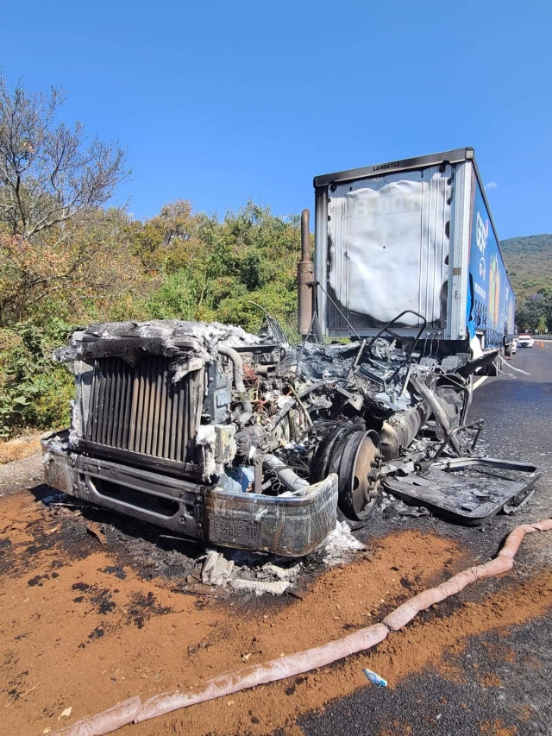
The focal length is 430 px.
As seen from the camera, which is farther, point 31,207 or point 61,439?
point 31,207

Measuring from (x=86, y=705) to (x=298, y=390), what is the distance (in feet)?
8.33

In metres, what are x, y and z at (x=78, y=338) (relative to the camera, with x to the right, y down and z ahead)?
(-1.49, -0.22, 3.28)

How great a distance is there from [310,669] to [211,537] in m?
0.88

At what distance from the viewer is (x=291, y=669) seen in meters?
1.98

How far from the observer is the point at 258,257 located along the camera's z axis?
15.1 m

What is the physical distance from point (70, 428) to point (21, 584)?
112 cm

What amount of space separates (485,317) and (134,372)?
7.39 metres

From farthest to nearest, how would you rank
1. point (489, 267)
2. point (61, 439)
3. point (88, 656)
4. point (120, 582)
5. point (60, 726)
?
point (489, 267) → point (61, 439) → point (120, 582) → point (88, 656) → point (60, 726)

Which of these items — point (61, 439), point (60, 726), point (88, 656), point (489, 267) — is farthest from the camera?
point (489, 267)

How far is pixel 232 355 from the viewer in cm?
287

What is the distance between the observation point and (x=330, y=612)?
240 centimetres

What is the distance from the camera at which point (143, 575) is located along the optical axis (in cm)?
281

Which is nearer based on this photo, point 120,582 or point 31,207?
point 120,582

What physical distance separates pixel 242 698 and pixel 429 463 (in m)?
3.23

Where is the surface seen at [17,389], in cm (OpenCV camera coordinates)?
(-354, 30, 596)

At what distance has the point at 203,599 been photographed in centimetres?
255

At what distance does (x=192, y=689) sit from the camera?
1.88m

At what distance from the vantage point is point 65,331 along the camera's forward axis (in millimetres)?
6508

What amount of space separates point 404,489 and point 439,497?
29cm

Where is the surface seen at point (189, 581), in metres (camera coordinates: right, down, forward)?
(-0.54, 1.33, 2.70)

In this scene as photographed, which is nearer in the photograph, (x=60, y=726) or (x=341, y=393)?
(x=60, y=726)

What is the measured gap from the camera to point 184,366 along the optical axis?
2.68m
